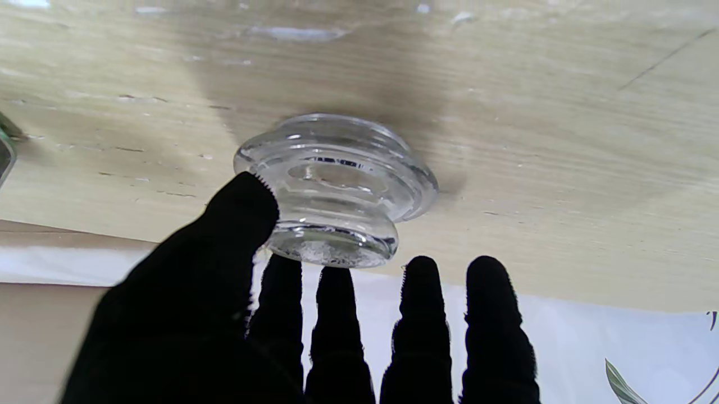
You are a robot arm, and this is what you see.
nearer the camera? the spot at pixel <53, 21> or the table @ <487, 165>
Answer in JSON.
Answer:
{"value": "spot at pixel <53, 21>"}
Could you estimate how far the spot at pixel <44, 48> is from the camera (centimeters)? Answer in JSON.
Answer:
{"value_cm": 11.6}
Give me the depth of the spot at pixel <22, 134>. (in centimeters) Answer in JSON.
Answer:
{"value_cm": 18.3}
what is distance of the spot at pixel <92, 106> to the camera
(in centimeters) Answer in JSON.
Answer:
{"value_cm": 14.7}
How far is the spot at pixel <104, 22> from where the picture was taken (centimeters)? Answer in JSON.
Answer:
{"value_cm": 10.3}
